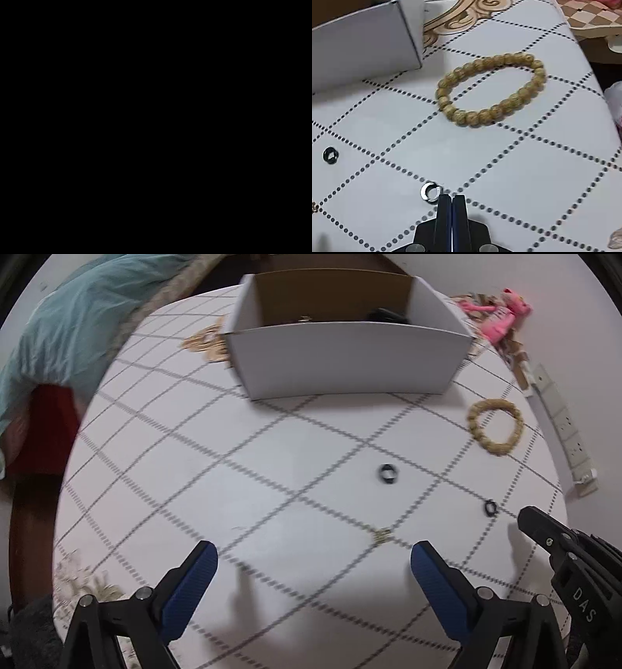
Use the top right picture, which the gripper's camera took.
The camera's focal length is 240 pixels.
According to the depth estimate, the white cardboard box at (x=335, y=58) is 0.178 metres from the camera.
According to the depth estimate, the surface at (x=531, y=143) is 0.159 metres from the camera.
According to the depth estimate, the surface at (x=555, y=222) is 0.131 metres from the camera.
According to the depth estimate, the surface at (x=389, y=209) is 0.146 metres from the camera.
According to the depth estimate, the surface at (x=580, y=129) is 0.159 metres from the camera.
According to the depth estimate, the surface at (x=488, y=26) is 0.226 metres from the camera.
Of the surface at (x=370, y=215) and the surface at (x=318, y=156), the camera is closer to the surface at (x=370, y=215).
